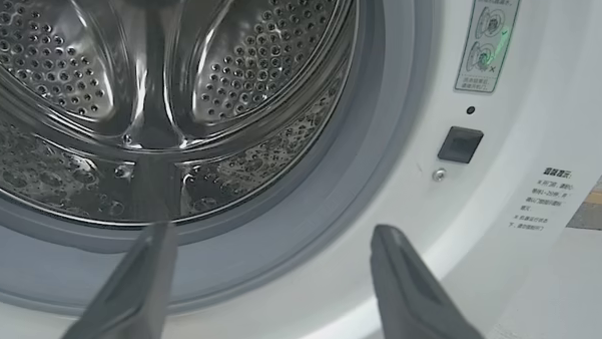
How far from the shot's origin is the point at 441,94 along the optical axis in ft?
0.871

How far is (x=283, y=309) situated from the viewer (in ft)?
1.139

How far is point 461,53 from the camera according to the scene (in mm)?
253

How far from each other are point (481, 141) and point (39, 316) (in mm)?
300

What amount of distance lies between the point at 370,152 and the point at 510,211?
0.098m

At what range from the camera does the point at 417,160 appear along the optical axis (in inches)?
11.38

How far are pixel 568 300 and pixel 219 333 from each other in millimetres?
886

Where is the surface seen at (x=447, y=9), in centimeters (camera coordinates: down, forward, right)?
(-7.6, 23.9, 7.0)

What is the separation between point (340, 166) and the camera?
0.944ft

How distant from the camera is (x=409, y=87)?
257 mm

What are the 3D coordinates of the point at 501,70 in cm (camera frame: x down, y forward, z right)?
(-5.2, 26.3, 10.5)

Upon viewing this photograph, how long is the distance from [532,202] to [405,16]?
147mm

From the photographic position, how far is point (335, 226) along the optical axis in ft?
0.999

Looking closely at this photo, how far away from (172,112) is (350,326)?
1.209 ft

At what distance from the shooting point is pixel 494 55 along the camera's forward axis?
25.7cm

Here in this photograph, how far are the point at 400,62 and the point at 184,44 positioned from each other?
379 mm

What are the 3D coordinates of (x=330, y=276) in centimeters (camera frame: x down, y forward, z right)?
(7.4, 33.4, 1.9)

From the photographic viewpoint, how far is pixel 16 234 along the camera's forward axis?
0.323 metres
